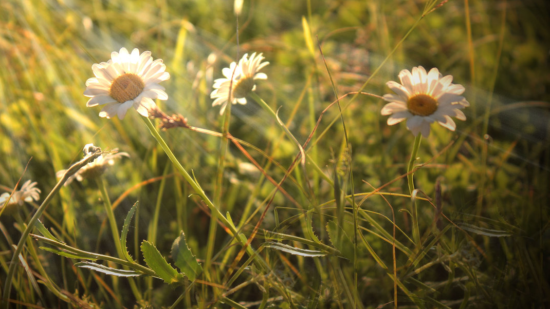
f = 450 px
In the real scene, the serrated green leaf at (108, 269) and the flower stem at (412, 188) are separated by 16.8 cm, point to point.
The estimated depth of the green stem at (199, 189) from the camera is 24.0 cm.
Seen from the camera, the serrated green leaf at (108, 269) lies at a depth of 23.6 cm.
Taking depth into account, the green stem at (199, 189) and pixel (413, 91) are 12.5 cm apart.
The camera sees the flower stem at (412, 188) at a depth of 24.4 cm.
